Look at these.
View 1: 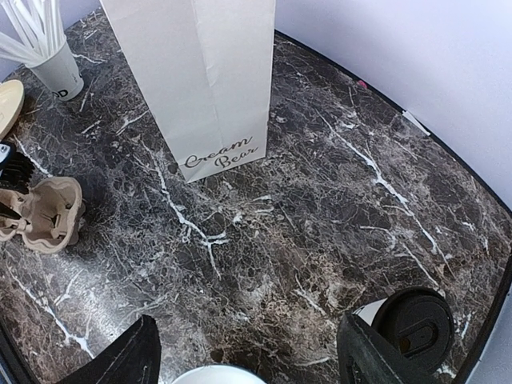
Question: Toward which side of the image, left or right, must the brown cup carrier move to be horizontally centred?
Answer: Right.

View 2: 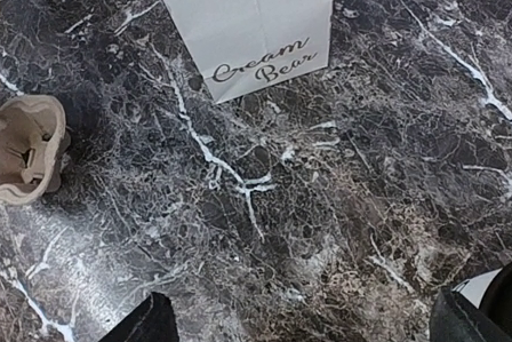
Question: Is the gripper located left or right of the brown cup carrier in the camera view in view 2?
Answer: Right.

